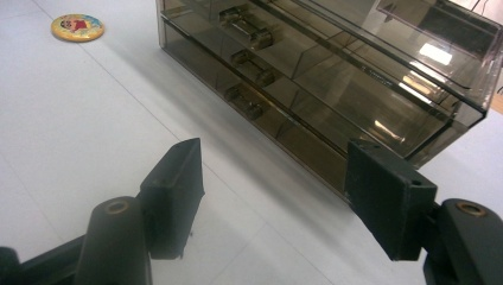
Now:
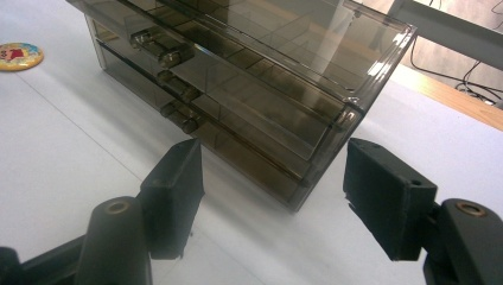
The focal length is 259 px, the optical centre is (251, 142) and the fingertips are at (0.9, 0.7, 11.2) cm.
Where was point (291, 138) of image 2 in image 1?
[386, 134]
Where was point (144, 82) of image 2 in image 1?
[207, 63]
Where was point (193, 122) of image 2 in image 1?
[258, 109]
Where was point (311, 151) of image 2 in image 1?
[412, 149]
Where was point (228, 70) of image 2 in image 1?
[327, 55]
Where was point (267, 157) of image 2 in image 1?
[340, 152]
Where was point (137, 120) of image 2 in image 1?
[195, 101]
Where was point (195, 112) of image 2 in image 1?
[265, 98]
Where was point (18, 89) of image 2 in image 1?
[81, 60]
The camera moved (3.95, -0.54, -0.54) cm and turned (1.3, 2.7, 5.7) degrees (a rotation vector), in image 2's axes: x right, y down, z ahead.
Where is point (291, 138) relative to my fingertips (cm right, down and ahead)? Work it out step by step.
Match in image 1: (386, 134)
Lens distortion: small
Corrected for the turn = (386, 134) rotated by (-1.3, -2.7, -5.7) degrees = (370, 128)
Parallax in x = 370 - 291 = 79 px
Pixels from centre = 370 - 251 = 119 px
Depth = (focal length × move right - pixels from centre × move ahead) / parallax = (259 × 3.95 - 119 × (-0.54)) / 79 = (1023.05 - (-64.26)) / 79 = 1087.31 / 79 = 13.8 cm
Right of the camera = (x - centre x) × depth / focal length = (291 - 251) × 13.8 / 259 = 2.1 cm
Down from the camera = (y - centre y) × depth / focal length = (138 - 142) × 13.8 / 259 = -0.2 cm
From the fingertips = (right, down, depth) - fingertips = (2.1, -0.2, 13.8) - (0.9, 0.7, 11.2) = (1.2, -0.9, 2.6) cm
Between the fingers? no
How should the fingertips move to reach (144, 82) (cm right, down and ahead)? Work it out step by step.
Match in image 1: (207, 63)
Lens distortion: small
Corrected for the turn = (207, 63) rotated by (-1.3, -2.7, -5.7) degrees = (187, 74)
Parallax in x = 187 - 144 = 43 px
Pixels from centre = 187 - 251 = -64 px
Depth = (focal length × move right - pixels from centre × move ahead) / parallax = (259 × 3.95 - (-64) × (-0.54)) / 43 = (1023.05 - 34.56) / 43 = 988.49 / 43 = 23.0 cm
Right of the camera = (x - centre x) × depth / focal length = (144 - 251) × 23.0 / 259 = -9.5 cm
Down from the camera = (y - centre y) × depth / focal length = (82 - 142) × 23.0 / 259 = -5.3 cm
From the fingertips = (right, down, depth) - fingertips = (-9.5, -5.3, 23.0) - (0.9, 0.7, 11.2) = (-10.4, -6.0, 11.8) cm
Between the fingers? no
